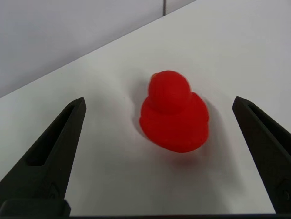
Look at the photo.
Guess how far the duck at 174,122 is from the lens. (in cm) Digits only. 12.8
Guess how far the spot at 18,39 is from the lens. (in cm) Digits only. 15.1
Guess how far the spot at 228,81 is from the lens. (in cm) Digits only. 17.0
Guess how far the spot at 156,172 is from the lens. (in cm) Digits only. 13.5
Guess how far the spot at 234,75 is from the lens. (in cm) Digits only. 17.2
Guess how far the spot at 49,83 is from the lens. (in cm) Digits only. 18.0
